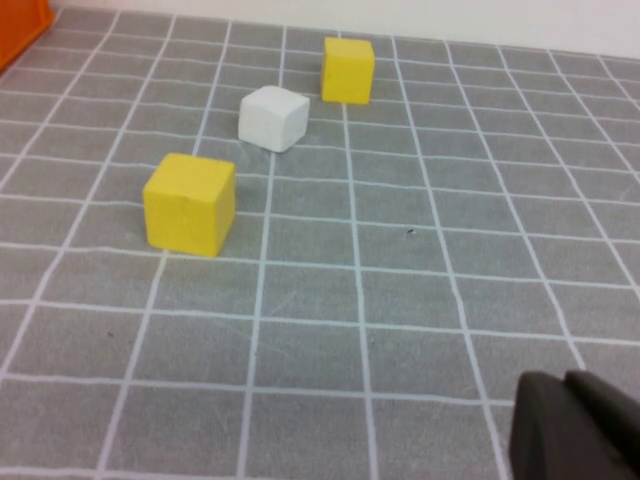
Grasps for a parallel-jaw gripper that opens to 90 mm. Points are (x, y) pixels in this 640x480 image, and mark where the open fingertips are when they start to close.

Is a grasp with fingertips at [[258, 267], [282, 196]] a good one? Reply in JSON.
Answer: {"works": false, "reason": "misses"}

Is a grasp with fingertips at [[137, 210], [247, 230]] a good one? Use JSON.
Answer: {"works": true}

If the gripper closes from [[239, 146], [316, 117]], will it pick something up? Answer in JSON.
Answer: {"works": true}

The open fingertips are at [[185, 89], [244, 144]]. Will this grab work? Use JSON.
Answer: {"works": false, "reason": "slips"}

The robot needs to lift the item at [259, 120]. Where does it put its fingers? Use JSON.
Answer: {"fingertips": [[233, 110], [310, 155]]}

